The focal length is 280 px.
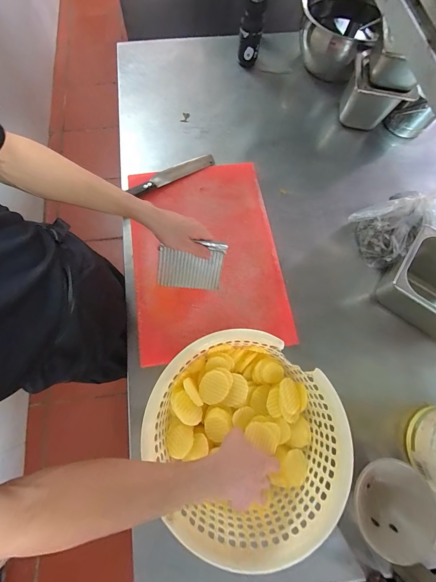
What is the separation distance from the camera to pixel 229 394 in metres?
0.554

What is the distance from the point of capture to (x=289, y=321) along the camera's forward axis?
0.643 meters

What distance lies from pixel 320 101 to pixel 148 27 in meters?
0.788

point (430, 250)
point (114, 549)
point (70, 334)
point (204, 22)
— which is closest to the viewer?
point (70, 334)

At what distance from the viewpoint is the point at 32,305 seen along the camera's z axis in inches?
13.04

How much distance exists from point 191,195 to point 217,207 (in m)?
0.078

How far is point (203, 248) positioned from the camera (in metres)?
0.510

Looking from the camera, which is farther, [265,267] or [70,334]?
[265,267]

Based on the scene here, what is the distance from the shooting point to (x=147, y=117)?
30.94 inches

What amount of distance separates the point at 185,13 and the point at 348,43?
0.673 metres

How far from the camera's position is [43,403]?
1340 mm

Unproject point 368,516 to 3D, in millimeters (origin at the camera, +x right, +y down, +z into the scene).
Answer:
(278, 413, 592)

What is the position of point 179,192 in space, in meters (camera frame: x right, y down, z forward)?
(-0.107, -0.275, 0.709)

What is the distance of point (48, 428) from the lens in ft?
4.175

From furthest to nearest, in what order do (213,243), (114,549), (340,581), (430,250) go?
(114,549), (430,250), (340,581), (213,243)

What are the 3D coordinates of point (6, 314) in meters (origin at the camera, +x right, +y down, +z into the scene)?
(-0.234, 0.021, 0.292)

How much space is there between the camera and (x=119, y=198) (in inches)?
16.60

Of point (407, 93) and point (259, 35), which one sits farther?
point (259, 35)

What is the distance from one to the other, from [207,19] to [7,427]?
191.2cm

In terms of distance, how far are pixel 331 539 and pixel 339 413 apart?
24.6 cm

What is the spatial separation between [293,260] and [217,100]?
1.861 ft

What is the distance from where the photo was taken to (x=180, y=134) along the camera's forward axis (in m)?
0.782

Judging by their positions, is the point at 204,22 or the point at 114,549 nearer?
the point at 204,22
